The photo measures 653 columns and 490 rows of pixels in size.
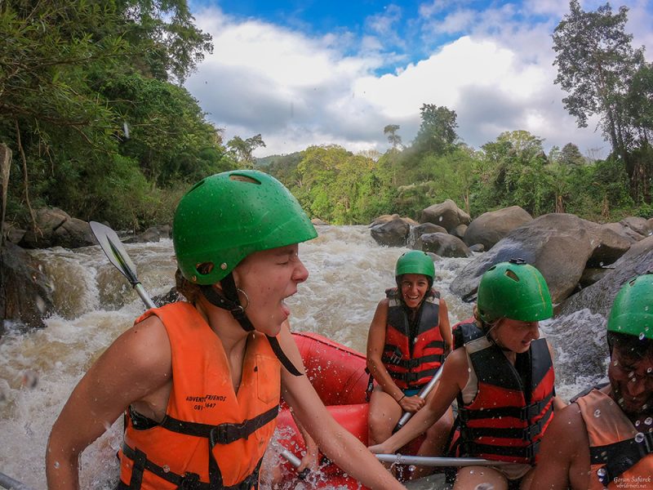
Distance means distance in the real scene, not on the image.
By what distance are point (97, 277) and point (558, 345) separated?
8.27 m

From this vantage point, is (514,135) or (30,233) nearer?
(30,233)

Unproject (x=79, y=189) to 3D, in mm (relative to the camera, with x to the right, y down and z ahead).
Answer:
(-7646, -1731, 13484)

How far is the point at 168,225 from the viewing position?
54.3 feet

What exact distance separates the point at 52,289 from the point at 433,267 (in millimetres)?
6893

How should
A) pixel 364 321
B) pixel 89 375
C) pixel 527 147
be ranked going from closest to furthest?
pixel 89 375 < pixel 364 321 < pixel 527 147

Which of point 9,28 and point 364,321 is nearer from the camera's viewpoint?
point 9,28

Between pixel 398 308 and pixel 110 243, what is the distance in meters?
2.40

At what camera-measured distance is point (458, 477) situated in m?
2.35

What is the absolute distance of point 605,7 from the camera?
21656 mm

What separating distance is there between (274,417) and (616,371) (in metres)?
1.27

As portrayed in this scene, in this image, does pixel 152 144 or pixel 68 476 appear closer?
pixel 68 476

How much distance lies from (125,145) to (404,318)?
59.2ft

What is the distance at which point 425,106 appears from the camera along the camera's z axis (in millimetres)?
39875

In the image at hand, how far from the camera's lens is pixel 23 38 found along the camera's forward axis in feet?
15.4

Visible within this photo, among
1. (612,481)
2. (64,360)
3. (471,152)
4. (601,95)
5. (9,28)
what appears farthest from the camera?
(471,152)

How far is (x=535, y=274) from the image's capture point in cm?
228

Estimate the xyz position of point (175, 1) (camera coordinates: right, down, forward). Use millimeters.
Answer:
(-7430, -12022, 21484)

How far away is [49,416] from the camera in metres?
4.52

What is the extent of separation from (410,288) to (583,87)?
25.5 m

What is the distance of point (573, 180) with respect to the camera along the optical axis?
21578mm

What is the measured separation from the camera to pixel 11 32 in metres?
4.60

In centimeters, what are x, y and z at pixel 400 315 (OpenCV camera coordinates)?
(63, 60, 371)
